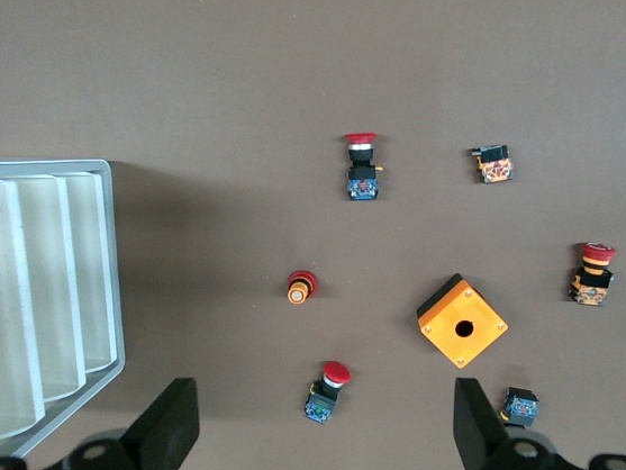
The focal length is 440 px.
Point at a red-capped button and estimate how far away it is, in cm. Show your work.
Location: (338, 373)
Edge pixels: (325, 366), (349, 379)
Span in pixels = sqrt((349 - 325)^2 + (379 - 366)^2) = 27 px
Real span ≈ 3.6 cm
Depth = focal length * real span / span in pixels = 440 * 3.6 / 27 = 58.7 cm
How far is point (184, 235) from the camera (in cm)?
56.1
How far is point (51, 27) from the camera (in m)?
0.51
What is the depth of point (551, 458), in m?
0.10
